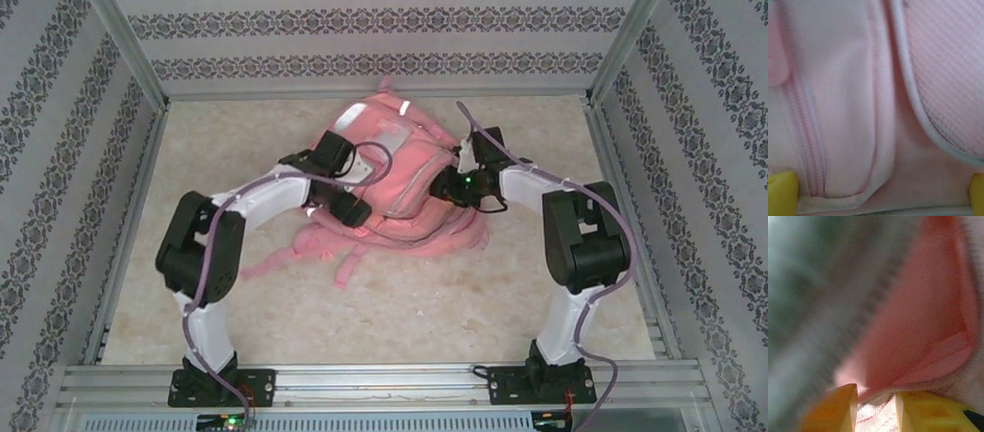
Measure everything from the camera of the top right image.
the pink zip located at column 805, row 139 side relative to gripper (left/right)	left
